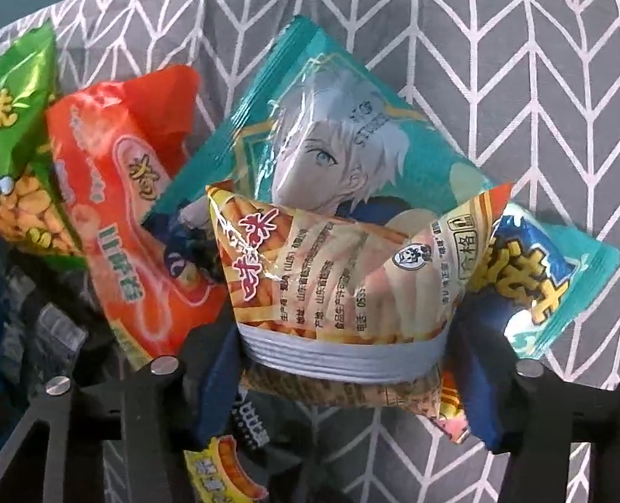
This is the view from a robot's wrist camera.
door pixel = No door in view
closer: the small orange snack pack at x=343, y=287 or the spot at pixel x=523, y=178 = The small orange snack pack at x=343, y=287
teal bag (x, y) = x=338, y=133
